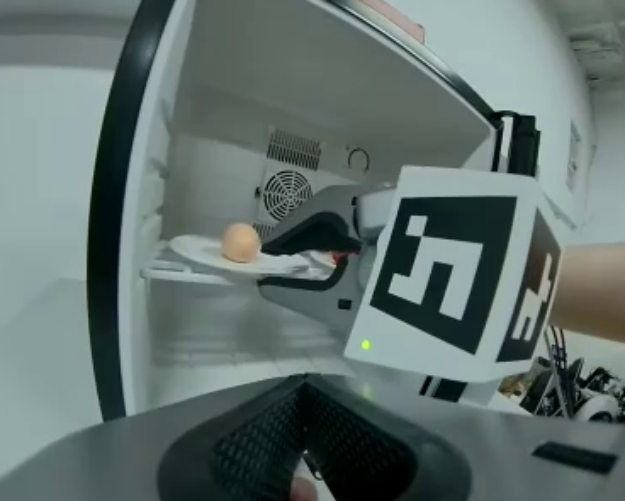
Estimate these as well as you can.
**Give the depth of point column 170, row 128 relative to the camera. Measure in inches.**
Relative to the camera, point column 170, row 128 sits at a depth of 7.9 in.

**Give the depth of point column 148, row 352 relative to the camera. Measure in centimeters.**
Measured from the camera, point column 148, row 352 is 24.4 cm away.

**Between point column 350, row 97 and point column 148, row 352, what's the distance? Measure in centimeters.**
Straight-line distance, point column 350, row 97 to point column 148, row 352: 39.1 cm.

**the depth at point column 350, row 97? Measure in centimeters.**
From the viewpoint of this photo, point column 350, row 97 is 29.8 cm away.

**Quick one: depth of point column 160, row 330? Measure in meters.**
The range from the camera to point column 160, row 330 is 0.344 m.

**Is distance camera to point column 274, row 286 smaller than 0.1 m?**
No

